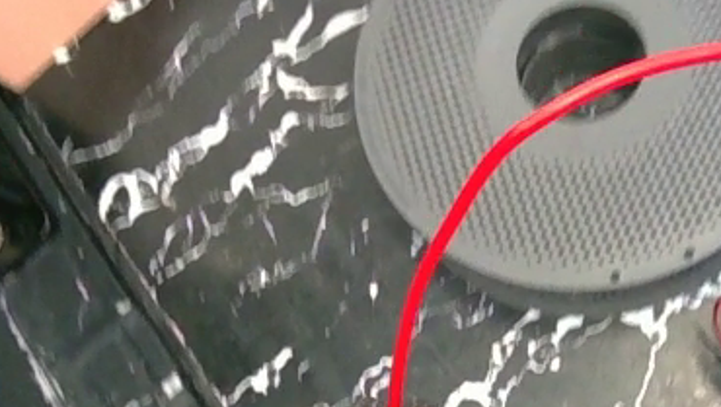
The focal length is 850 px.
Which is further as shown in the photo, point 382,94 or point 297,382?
point 297,382

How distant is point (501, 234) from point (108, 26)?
29.5 cm

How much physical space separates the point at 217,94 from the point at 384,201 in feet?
0.39

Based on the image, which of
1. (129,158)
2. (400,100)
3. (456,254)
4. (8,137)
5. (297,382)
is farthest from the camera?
(8,137)

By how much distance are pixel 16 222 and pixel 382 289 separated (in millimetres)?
220

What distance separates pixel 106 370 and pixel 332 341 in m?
0.13

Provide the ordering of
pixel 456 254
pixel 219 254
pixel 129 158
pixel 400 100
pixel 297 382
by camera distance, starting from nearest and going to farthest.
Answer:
pixel 456 254 → pixel 400 100 → pixel 297 382 → pixel 219 254 → pixel 129 158

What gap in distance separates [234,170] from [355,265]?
0.09 m

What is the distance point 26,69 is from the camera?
52.5 cm

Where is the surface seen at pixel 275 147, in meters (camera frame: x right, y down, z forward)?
(-0.044, -0.029, 0.469)

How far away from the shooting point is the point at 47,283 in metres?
0.49

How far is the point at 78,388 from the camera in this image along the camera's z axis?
0.46 metres

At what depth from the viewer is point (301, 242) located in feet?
1.47

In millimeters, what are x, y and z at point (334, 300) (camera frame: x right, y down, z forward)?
(-13, 50, 432)

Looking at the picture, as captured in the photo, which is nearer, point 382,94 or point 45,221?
point 382,94

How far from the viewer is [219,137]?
48.1 centimetres

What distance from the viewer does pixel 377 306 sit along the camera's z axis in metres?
0.42

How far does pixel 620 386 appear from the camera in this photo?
0.38 metres

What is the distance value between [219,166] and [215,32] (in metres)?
0.08

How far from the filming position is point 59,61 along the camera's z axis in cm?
52.9

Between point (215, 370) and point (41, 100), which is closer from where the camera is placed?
point (215, 370)

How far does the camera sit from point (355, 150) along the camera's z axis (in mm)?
454

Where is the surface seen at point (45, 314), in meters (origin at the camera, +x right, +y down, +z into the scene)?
(-0.174, 0.063, 0.483)
